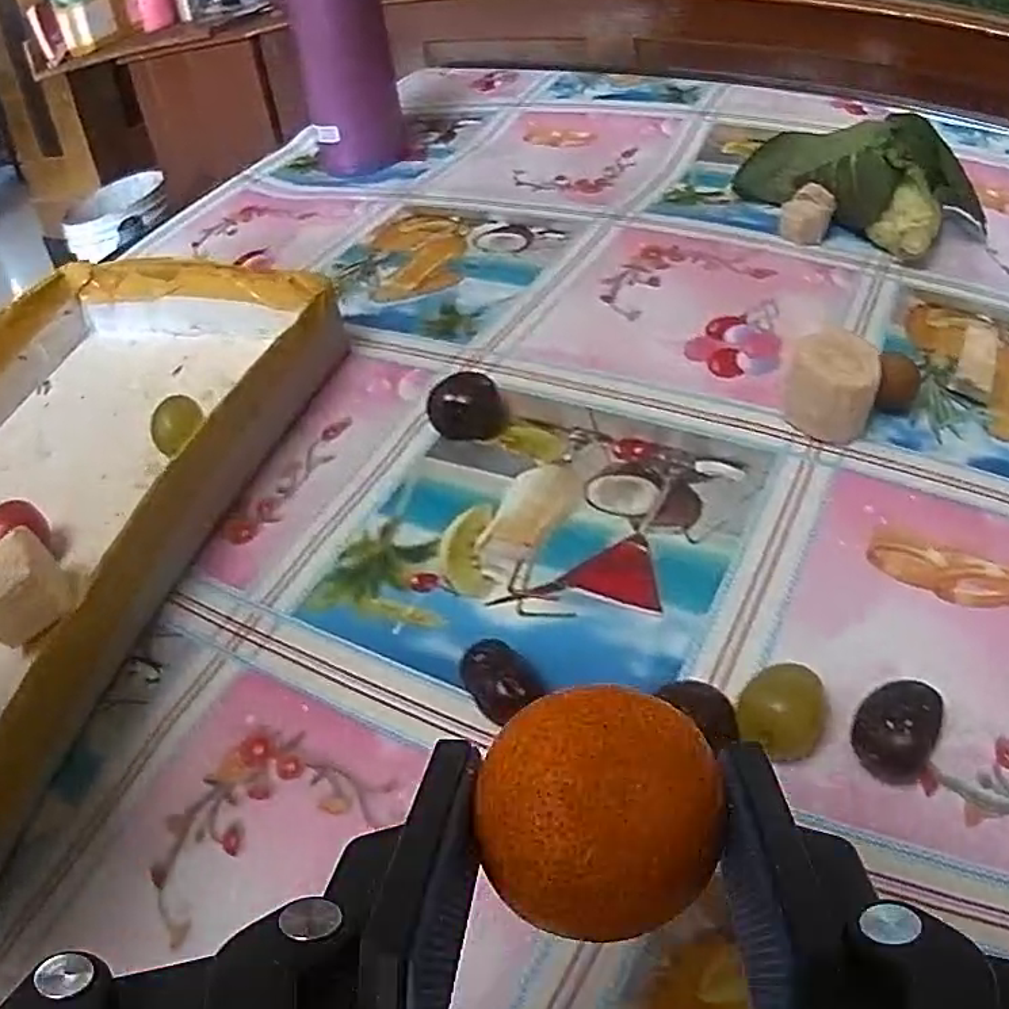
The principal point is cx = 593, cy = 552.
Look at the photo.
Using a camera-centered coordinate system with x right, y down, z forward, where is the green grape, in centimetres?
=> (4.8, 4.0, 20.1)
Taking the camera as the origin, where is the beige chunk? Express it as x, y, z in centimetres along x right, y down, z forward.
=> (8.1, -5.6, 26.8)
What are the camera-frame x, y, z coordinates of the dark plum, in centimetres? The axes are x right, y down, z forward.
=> (-4.5, -5.2, 29.4)
